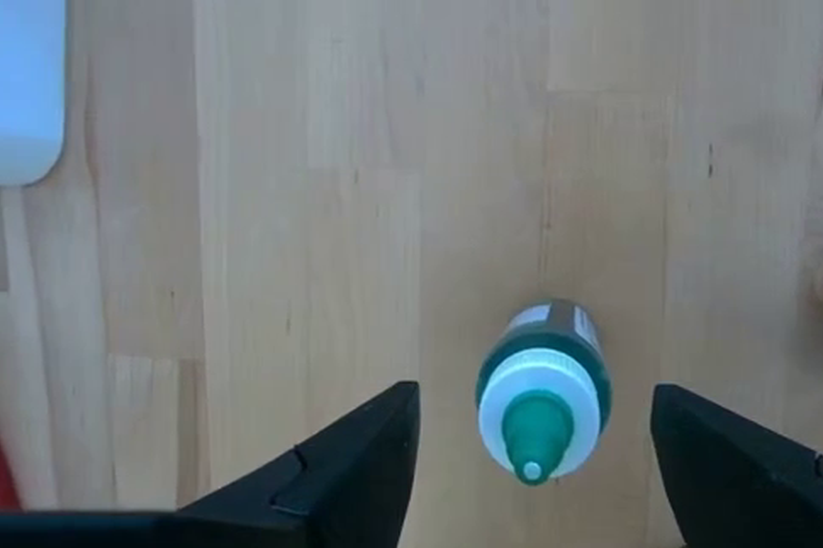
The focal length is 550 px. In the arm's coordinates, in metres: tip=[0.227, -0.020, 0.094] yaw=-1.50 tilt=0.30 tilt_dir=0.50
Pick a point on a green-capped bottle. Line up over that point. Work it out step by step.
Green-capped bottle: pixel (540, 408)
Spot straight below the gripper: (534, 403)
Error right in the image ~ 0.001 m
Error up in the image ~ -0.001 m
Image right, in the arm's axes = (cos(yaw), sin(yaw)) = (cos(-1.50), sin(-1.50)) = (0.071, -0.997)
Image up, in the arm's axes = (-sin(yaw), cos(yaw)) = (0.997, 0.071)
Move = error right * image right + error up * image up = 0.001 * (0.071, -0.997) + (-0.001) * (0.997, 0.071) = (-0.001, -0.001) m
Goal = tip + move = (0.227, -0.020) + (-0.001, -0.001) = (0.226, -0.021) m
Length of the move = sqrt((-0.001)**2 + (-0.001)**2) = 0.001 m
Lined up already (within 0.02 m)? 0.001 < 0.02, so yes
